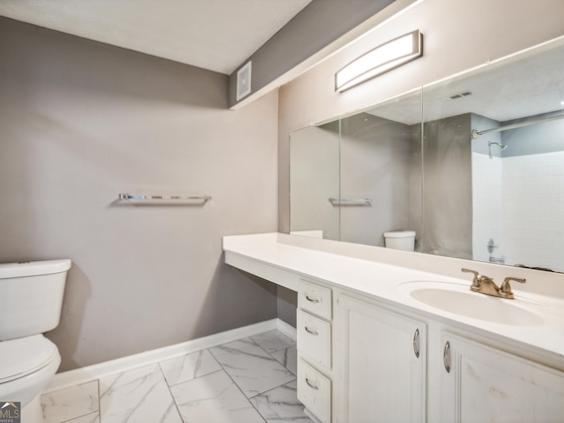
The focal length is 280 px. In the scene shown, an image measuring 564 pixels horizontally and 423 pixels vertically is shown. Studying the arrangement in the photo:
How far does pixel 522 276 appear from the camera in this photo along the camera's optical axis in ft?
3.99

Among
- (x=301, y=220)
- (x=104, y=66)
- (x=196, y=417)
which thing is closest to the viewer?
(x=196, y=417)

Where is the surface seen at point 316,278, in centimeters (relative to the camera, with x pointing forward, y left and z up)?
(145, -18, -35)

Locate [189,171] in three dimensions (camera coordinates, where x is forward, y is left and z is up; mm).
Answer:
(2233, 751, 324)

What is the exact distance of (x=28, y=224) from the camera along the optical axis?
1.70m

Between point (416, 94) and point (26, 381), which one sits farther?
point (416, 94)

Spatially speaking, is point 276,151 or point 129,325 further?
point 276,151

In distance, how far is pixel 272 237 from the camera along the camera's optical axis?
267 centimetres

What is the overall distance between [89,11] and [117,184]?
1031 mm

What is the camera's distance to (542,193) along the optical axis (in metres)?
1.20

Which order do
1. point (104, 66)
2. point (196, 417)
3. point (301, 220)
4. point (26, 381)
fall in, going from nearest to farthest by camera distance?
point (26, 381), point (196, 417), point (104, 66), point (301, 220)

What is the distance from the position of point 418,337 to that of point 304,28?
1.60m

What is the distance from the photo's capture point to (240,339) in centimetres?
249

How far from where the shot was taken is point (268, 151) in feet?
8.74

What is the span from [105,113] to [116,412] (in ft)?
6.22

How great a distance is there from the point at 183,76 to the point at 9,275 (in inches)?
68.7

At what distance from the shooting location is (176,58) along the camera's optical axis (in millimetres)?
2126

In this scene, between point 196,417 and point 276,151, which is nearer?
point 196,417

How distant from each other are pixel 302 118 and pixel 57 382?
2611 mm

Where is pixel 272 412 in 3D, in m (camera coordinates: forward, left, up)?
(1.60, 0.06, -1.15)

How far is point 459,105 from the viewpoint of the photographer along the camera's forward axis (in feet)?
4.83

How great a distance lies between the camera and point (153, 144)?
2.09 meters

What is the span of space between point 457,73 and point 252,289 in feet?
7.14
